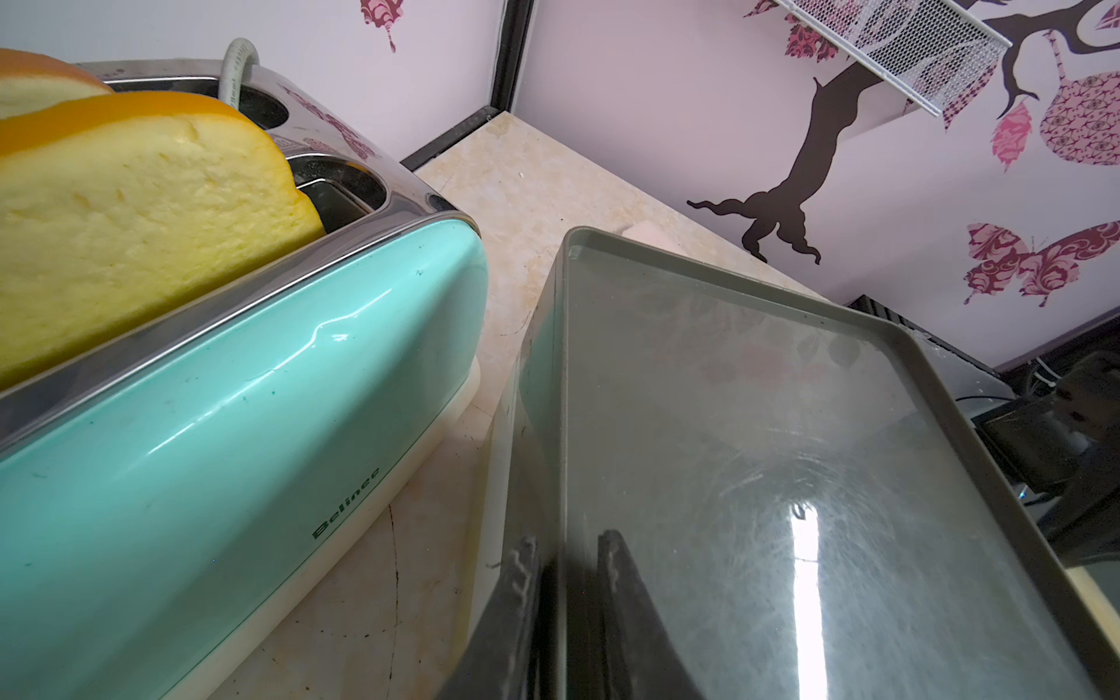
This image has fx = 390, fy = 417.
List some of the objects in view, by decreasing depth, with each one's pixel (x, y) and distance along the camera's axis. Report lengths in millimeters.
1. white mesh basket: [932, 51]; 490 mm
2. turquoise toaster: [172, 488]; 108 mm

